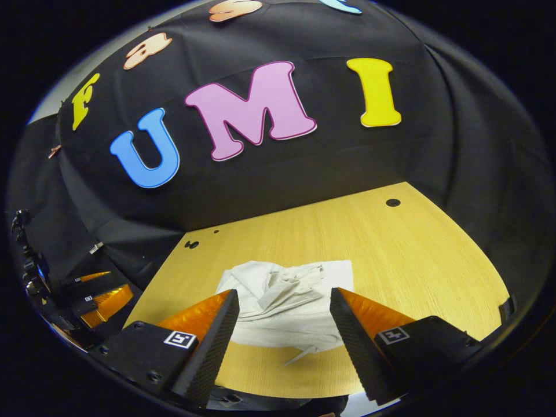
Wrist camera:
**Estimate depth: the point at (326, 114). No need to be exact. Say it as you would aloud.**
fifty-three centimetres

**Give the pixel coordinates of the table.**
(414, 255)

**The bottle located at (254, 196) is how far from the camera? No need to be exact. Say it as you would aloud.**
can't see any bottle

